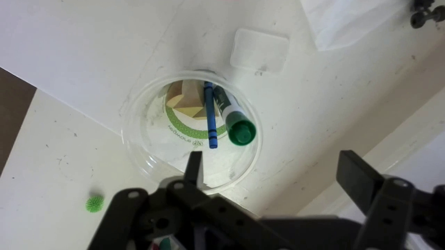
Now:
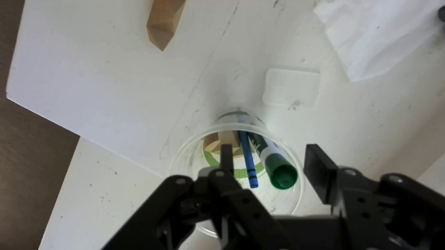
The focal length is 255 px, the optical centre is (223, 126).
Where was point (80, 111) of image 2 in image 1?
[30, 55]
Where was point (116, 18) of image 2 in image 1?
out of view
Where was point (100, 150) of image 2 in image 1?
[58, 108]
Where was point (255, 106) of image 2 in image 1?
[222, 68]
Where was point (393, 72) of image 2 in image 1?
[358, 46]
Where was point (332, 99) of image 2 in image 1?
[298, 67]
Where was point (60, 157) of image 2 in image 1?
[16, 118]
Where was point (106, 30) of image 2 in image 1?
out of view
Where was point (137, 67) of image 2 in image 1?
[97, 10]
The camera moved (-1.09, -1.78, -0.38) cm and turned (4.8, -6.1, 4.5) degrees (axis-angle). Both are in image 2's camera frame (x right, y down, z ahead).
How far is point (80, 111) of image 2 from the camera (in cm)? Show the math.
Same point in image 1: (30, 55)
Lens distortion: small
With the camera's turn undone = (30, 55) rotated by (-4.8, 6.1, -4.5) degrees = (69, 95)
Disparity in y = 95 - 111 = -16 px
Pixels from centre = 95 - 126 = -31 px
Depth = (focal length × move down - pixels from centre × move ahead) / disparity = (255 × (-1.78) - (-31) × (-0.38)) / (-16) = (-453.9 - 11.78) / (-16) = -465.68 / (-16) = 29.1 cm
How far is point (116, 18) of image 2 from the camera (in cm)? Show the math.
Same point in image 1: out of view, so can't triangulate
Depth ≈ 24.7 cm
